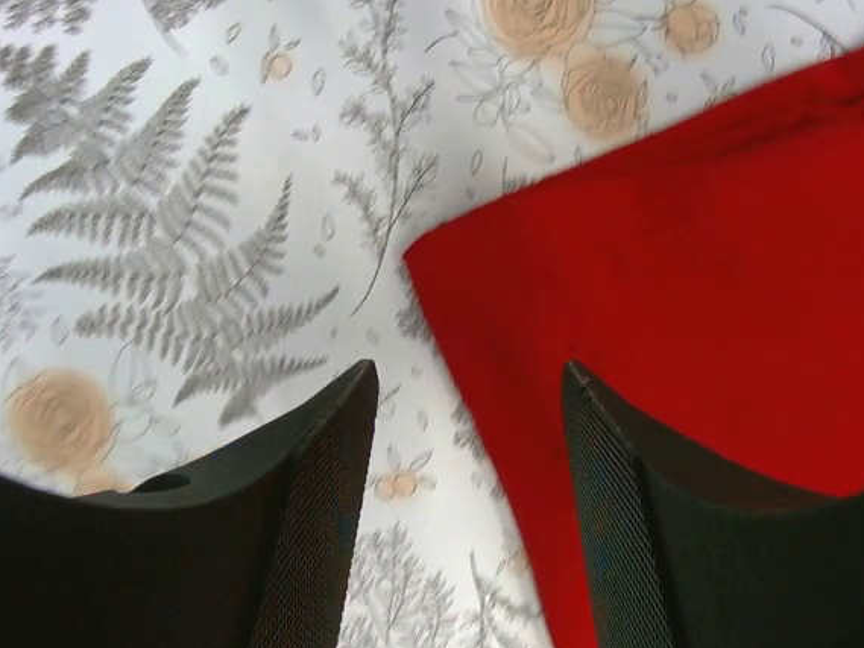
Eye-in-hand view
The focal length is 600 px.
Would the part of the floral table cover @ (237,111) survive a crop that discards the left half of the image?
no
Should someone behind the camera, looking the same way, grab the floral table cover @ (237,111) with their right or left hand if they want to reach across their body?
right
